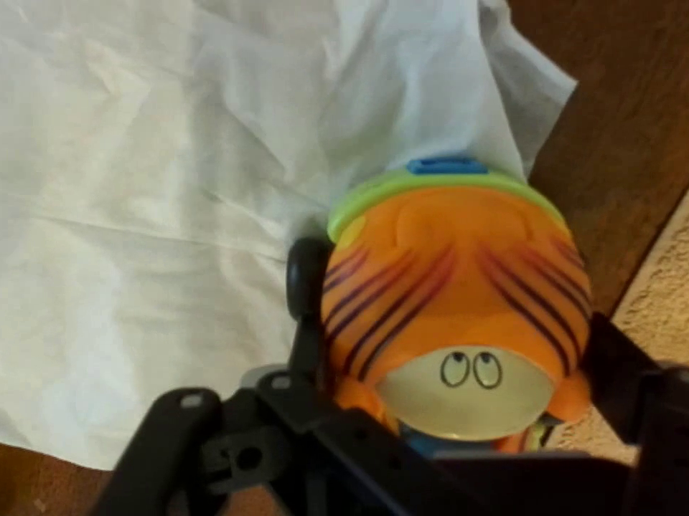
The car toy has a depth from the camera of 12.7 cm.
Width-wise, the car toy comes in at 7.0 cm.
